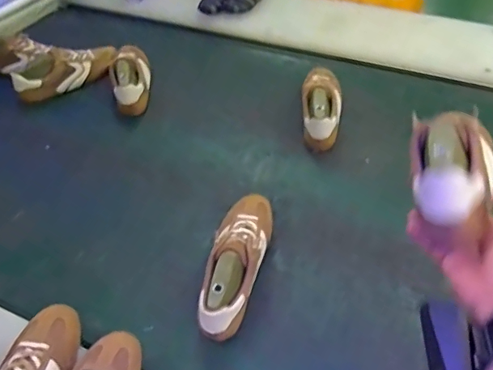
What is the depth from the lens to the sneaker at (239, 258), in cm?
72.1
